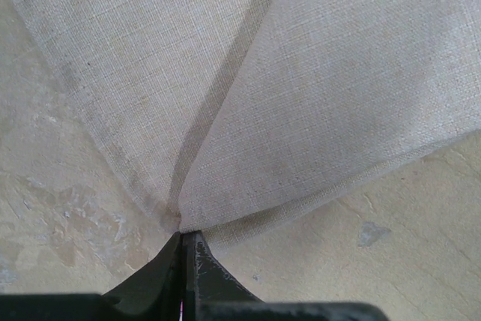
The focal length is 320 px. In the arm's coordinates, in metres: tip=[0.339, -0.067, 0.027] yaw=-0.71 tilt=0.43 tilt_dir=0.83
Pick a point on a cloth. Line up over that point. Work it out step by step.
Cloth: at (252, 103)
Where the gripper would land: (189, 219)
Offset right in the picture ≈ 0.027 m
Offset up in the picture ≈ 0.059 m
Picture right, in the arm's axes = (cos(yaw), sin(yaw)) = (cos(-0.71), sin(-0.71)) = (0.758, -0.652)
Picture up, in the arm's axes = (-sin(yaw), cos(yaw)) = (0.652, 0.758)
Move = offset right × picture right + offset up × picture up = 0.027 × (0.758, -0.652) + 0.059 × (0.652, 0.758) = (0.059, 0.027) m
New position = tip + move = (0.339, -0.067) + (0.059, 0.027) = (0.398, -0.040) m
Distance to move = √(0.059² + 0.027²) = 0.065 m
Lined up before the move (within 0.02 m)? 0.065 ≥ 0.02, so no
